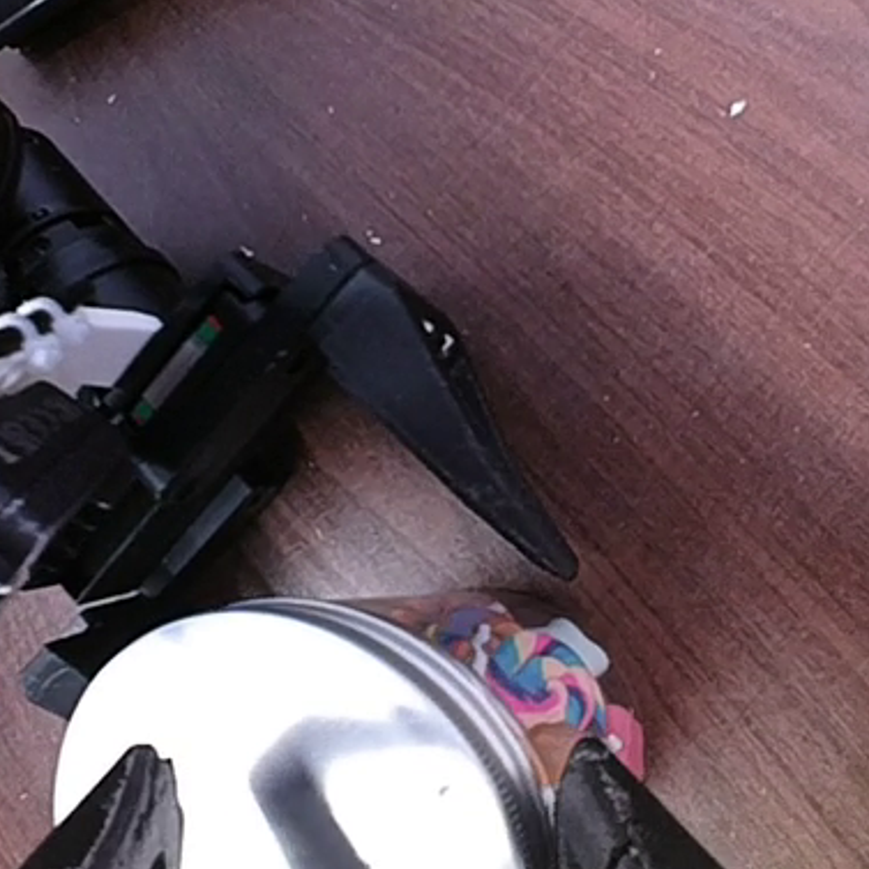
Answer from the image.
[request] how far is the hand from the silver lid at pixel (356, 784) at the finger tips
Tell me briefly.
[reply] Measured from the fingertips, the silver lid at pixel (356, 784) is 0.1 centimetres away.
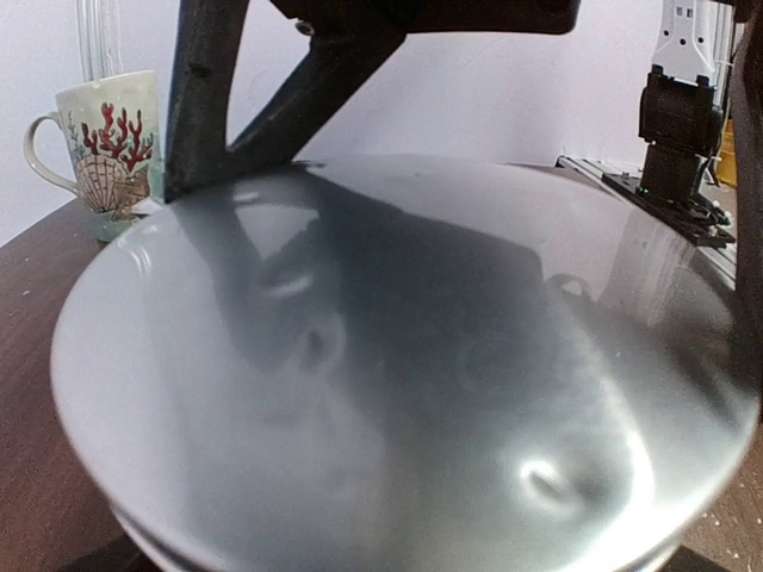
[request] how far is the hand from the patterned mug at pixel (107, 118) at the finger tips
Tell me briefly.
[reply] Measured from the fingertips, the patterned mug at pixel (107, 118) is 32.6 centimetres away.
